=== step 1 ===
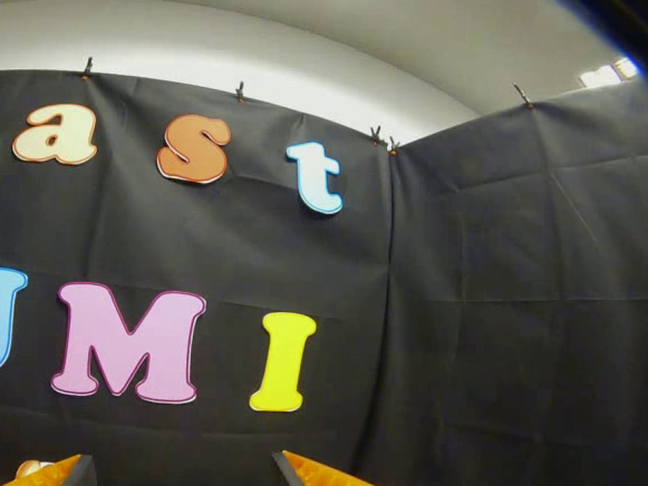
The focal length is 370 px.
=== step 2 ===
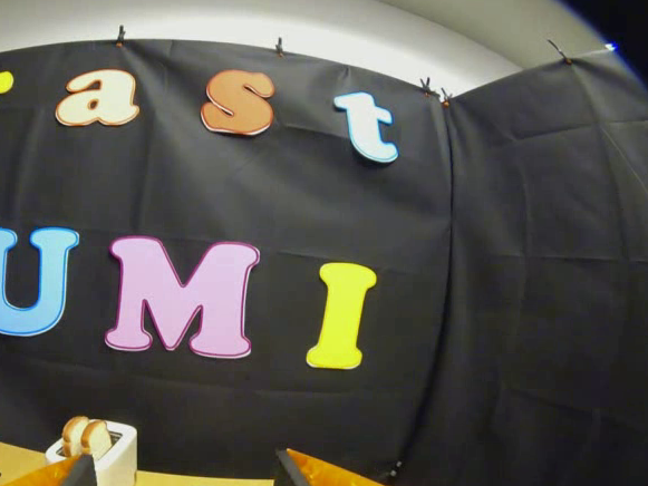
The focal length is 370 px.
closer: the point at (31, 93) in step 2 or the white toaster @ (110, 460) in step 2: the white toaster @ (110, 460) in step 2
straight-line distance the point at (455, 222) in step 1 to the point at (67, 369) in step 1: 1.21 m
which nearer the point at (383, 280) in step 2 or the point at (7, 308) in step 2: the point at (7, 308) in step 2
